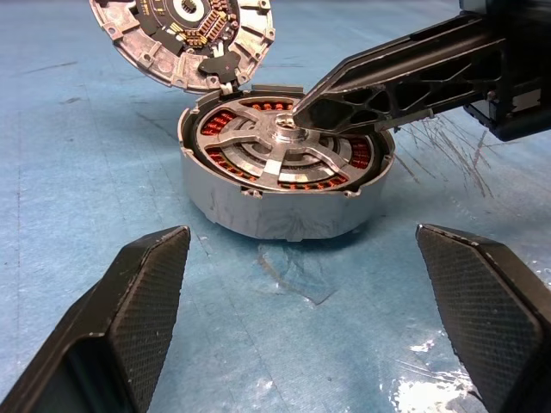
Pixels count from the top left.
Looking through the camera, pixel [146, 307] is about seventy-two millimetres away.
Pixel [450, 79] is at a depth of one hundred nineteen millimetres.
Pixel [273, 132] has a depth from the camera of one hundred fifty millimetres.
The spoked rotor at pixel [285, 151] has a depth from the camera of one hundred forty-two millimetres.
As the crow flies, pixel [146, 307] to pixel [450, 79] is one hundred twenty-two millimetres.
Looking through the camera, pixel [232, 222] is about one hundred thirty-three millimetres away.
